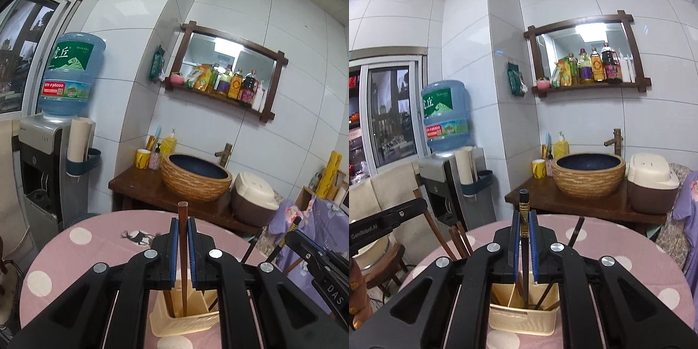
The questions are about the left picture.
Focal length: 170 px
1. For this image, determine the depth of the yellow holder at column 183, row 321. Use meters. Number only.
0.159
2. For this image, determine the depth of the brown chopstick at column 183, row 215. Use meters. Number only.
0.114
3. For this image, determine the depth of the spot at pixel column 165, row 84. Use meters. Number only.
0.968
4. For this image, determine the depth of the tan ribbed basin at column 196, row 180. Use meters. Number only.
0.709
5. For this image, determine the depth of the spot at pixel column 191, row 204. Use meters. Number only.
0.758
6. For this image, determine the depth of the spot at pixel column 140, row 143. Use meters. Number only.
1.042
